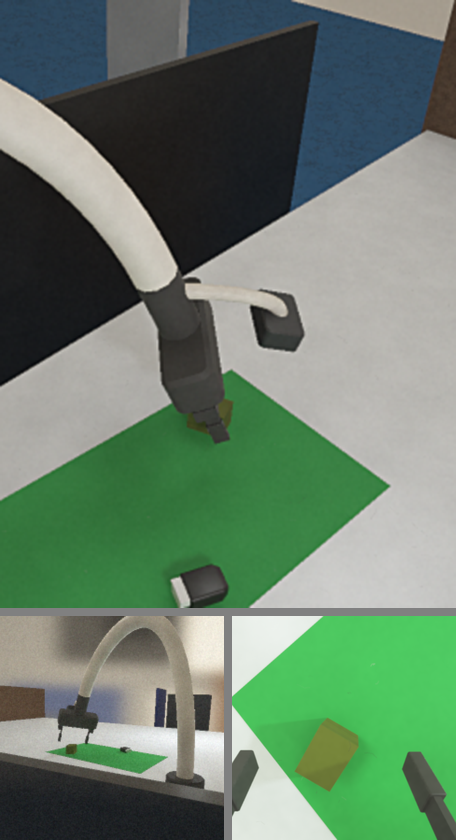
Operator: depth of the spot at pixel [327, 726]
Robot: Roughly 11.6 cm.
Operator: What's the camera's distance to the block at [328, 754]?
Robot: About 11.7 cm from the camera.
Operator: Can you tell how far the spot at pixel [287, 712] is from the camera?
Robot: The camera is 14.2 cm from the spot at pixel [287, 712].
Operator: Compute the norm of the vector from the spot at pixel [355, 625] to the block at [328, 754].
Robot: Approximately 9.3 cm.
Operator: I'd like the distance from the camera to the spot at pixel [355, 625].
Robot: That's 12.6 cm.
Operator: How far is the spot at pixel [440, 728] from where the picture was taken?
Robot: That's 13.8 cm.
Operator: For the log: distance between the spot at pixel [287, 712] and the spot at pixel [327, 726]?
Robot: I get 4.5 cm.
